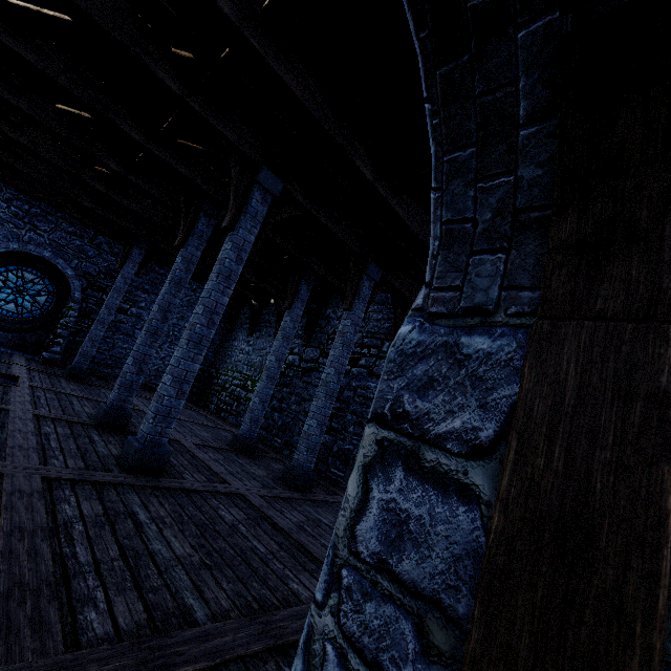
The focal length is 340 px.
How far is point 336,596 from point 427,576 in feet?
1.44

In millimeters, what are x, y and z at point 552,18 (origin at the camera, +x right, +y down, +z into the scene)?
(780, -1142, 1208)

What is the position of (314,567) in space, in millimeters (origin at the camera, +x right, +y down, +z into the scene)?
(-250, 2704, 3906)

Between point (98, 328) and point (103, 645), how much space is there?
11991 mm

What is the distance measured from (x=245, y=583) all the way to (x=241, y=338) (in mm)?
14145

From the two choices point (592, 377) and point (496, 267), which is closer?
point (592, 377)

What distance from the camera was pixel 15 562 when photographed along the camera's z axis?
2383 millimetres

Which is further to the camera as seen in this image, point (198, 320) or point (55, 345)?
point (55, 345)

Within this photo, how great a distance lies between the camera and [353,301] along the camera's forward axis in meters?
8.09

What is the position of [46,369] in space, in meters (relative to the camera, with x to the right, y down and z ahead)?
(-9.77, 1.15, 11.35)

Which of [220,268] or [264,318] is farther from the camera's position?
[264,318]

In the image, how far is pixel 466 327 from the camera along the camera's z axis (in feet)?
4.78

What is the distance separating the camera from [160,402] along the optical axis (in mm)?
5188

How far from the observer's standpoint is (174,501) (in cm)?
440

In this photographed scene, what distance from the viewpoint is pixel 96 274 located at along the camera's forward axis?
13789 mm

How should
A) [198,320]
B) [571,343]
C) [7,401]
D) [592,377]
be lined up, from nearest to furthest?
[592,377] → [571,343] → [198,320] → [7,401]

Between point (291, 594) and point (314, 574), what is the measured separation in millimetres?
607

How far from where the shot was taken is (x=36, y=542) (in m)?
2.66

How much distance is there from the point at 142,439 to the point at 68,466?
0.89 metres

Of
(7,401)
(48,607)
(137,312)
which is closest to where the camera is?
(48,607)

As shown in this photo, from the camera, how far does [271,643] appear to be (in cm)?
245

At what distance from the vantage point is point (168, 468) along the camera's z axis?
18.5ft

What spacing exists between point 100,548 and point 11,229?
14.3 metres
